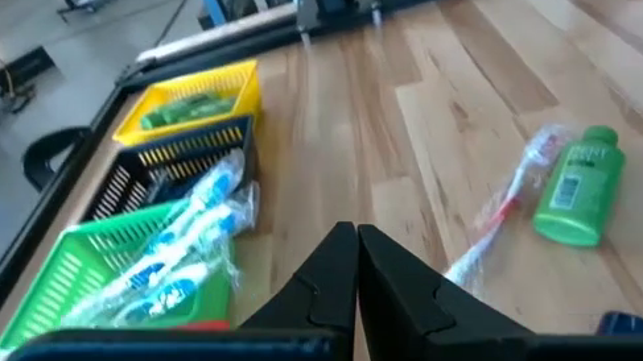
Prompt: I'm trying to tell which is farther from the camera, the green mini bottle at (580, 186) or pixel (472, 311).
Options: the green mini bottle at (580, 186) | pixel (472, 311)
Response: the green mini bottle at (580, 186)

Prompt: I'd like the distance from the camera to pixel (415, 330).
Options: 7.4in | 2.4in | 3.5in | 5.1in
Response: 2.4in

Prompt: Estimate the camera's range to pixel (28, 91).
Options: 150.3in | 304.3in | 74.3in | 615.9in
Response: 150.3in

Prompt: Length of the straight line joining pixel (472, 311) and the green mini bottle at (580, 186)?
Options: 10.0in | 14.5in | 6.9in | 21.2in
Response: 10.0in

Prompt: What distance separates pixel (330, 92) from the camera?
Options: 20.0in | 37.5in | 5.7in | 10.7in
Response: 20.0in

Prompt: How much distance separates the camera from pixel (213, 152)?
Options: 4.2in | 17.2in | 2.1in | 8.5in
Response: 17.2in

